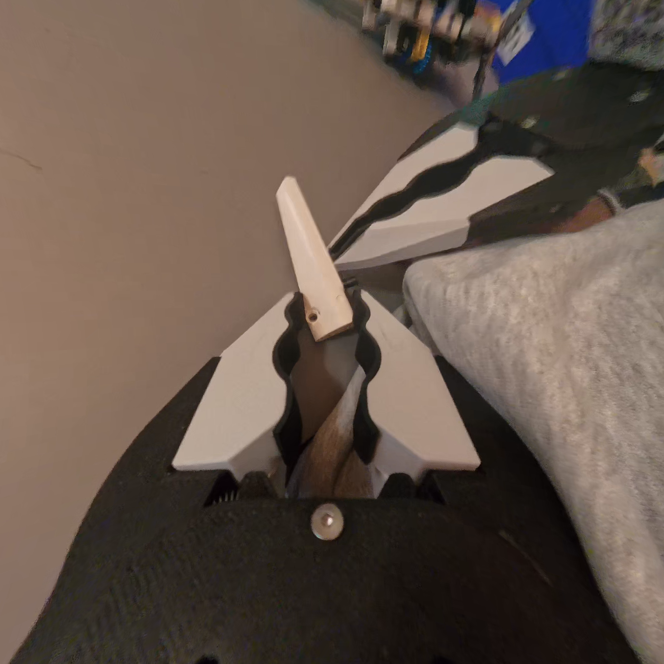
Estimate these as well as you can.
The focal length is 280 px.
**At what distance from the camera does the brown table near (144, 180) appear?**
Around 12.6 cm

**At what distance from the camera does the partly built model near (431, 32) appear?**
Around 22.8 cm

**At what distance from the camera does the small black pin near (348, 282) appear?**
Around 15.3 cm

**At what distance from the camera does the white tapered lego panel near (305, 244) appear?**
Around 14.4 cm

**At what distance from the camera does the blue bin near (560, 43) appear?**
Around 30.1 cm

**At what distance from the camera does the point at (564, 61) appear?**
Around 30.7 cm

